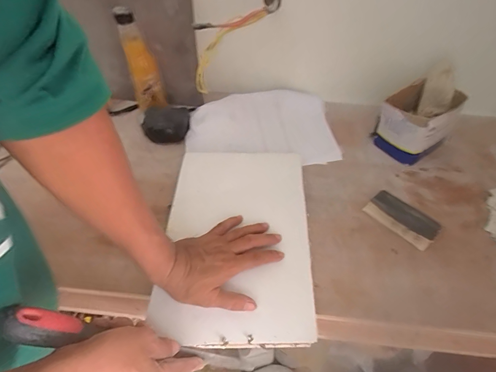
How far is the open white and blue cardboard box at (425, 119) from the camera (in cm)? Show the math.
Endpoints: (377, 147), (460, 90)
True size ~ 19.5 cm
Apparent size = sqrt((460 - 377)**2 + (147 - 90)**2) = 101 px
Focal length ~ 320 px
Depth = focal length * true size / apparent size = 320 * 19.5 / 101 = 61.8 cm
